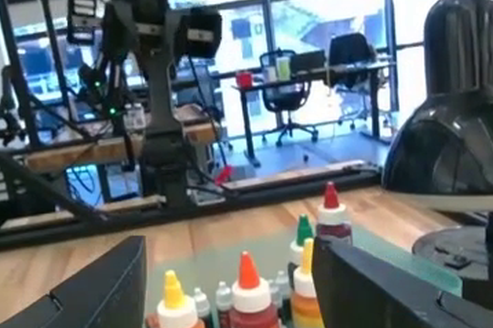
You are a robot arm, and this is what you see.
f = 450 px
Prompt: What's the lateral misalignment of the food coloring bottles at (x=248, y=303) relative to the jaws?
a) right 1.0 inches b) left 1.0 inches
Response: a

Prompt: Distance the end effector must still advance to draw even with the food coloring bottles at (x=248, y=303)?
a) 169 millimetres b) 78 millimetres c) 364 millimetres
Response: a

